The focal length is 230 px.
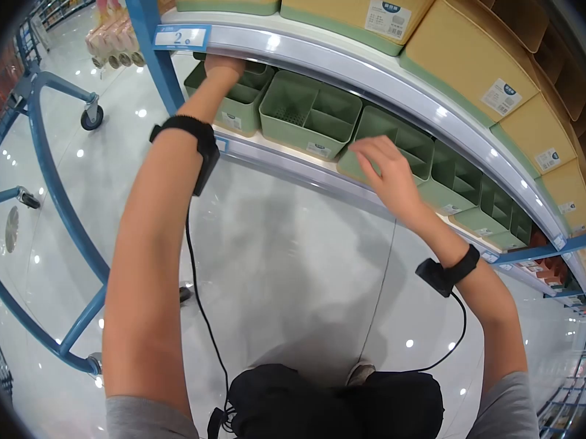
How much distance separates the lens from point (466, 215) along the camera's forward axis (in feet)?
1.399

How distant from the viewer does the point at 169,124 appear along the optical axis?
0.631ft

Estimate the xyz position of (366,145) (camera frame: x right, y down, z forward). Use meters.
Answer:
(0.098, -0.100, 0.281)

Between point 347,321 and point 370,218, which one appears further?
point 370,218

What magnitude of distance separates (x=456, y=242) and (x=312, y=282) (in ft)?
1.178

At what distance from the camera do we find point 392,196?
0.262 m

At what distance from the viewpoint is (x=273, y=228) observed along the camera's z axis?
1.809 feet

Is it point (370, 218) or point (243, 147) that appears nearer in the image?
point (243, 147)

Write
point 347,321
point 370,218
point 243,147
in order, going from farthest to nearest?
1. point 370,218
2. point 347,321
3. point 243,147

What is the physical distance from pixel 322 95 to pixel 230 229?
0.367 m

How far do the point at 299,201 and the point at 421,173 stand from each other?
307mm

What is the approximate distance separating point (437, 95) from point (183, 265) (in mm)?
583

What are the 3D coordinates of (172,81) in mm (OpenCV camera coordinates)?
(-210, -237, 294)

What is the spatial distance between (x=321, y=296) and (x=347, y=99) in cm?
43.8

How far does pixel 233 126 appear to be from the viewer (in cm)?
42.4

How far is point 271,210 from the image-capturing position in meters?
0.560

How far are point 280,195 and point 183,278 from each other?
12.53 inches

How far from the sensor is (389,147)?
0.269m

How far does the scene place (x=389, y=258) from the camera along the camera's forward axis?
0.566 meters

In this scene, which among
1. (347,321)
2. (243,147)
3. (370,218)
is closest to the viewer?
(243,147)

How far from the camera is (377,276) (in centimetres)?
54.9

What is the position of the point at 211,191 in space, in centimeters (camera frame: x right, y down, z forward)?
(-20.8, -7.0, 54.9)
